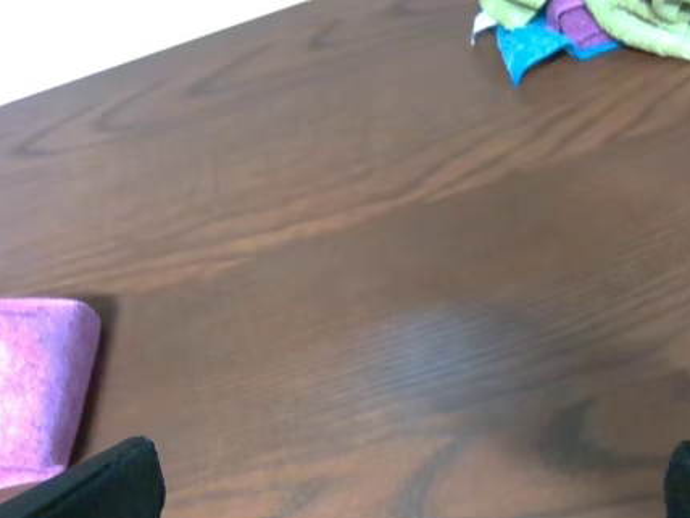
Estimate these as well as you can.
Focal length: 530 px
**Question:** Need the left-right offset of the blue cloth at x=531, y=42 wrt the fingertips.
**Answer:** 10.3 centimeters to the right

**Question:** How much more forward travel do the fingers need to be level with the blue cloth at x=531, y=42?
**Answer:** about 42.0 centimeters

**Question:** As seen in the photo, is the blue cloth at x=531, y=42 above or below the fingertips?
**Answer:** above

